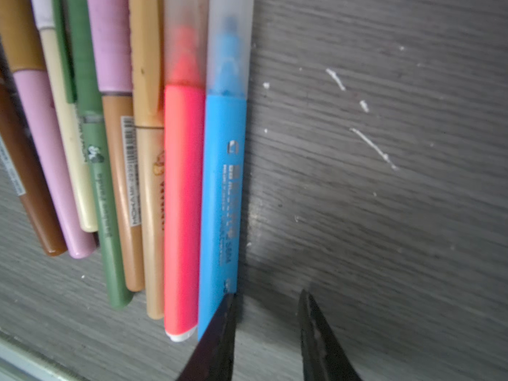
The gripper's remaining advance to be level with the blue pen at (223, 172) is 15 millimetres.
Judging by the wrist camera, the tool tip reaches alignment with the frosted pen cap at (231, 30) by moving up.
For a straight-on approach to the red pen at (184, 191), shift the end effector 30 millimetres left and 40 millimetres up.
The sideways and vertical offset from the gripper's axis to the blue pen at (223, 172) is 16 millimetres left and 47 millimetres up.
